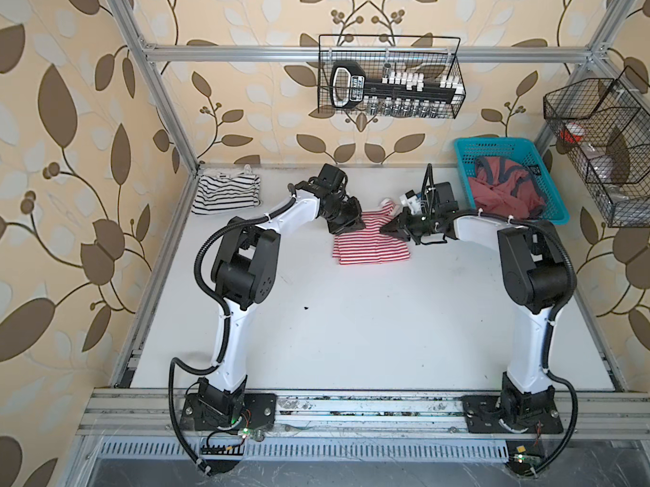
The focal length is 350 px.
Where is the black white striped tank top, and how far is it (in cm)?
(220, 191), 112.2 cm
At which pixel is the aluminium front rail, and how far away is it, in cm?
(105, 413), 76.7 cm
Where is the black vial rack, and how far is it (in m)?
(399, 93), 0.849 m
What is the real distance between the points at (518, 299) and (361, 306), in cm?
43.1
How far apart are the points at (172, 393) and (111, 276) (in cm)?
31.2
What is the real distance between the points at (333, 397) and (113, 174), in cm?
73.6
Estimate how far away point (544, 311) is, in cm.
57.5
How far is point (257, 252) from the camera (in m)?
0.568
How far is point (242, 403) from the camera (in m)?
0.693
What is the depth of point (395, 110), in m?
0.900
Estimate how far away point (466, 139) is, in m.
1.190
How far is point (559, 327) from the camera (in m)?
0.591
